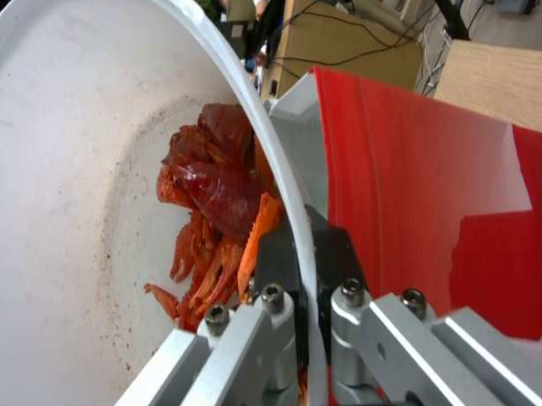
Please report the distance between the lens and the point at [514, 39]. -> 1.102 m
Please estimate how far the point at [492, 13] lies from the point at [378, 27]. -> 0.482 m
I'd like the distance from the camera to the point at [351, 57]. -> 1.475 m
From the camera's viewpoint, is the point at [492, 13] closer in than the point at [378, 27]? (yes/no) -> Yes
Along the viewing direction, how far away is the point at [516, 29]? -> 1.099 m
